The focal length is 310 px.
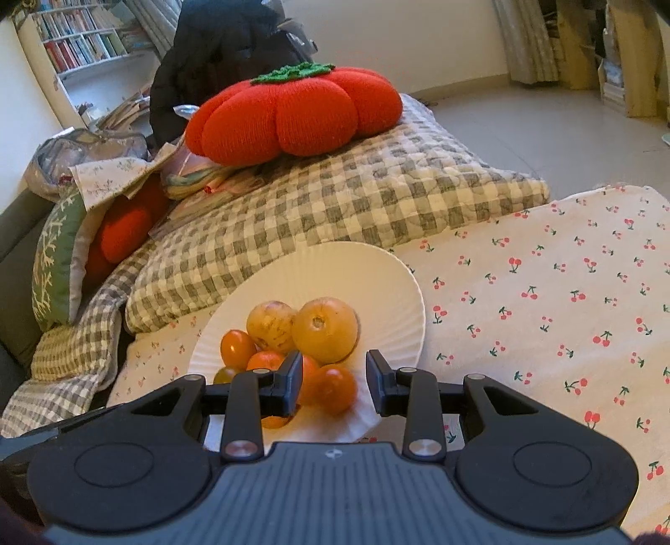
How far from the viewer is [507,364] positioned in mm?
194

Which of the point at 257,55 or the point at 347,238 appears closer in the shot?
the point at 347,238

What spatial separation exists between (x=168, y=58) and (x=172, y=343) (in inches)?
47.19

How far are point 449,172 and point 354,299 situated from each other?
0.568 feet

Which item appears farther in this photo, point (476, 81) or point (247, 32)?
point (476, 81)

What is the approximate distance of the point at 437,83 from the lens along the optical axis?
68.94 inches

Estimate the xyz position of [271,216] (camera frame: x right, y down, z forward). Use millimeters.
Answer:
(-72, -81, 360)

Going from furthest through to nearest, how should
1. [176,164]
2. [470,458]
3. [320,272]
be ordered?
[176,164], [320,272], [470,458]

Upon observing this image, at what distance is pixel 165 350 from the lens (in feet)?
1.21

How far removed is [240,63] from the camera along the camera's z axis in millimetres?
822

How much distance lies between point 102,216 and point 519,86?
7.872 feet

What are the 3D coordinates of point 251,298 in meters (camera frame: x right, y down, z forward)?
(-0.082, 0.013, 0.307)

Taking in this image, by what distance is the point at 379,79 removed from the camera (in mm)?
409

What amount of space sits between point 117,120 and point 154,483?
152.5cm

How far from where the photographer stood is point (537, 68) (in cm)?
131.8

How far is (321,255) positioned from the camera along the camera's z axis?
0.30 metres

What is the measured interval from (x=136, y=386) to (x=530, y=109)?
1.99 m

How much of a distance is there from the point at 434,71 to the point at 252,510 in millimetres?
2347

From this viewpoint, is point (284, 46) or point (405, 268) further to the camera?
point (284, 46)

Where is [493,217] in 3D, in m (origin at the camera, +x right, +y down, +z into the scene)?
(0.170, -0.071, 0.293)

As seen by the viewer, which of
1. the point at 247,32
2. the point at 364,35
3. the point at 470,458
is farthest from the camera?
the point at 364,35

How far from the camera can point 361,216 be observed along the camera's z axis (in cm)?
32.2

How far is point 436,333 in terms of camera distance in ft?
0.78
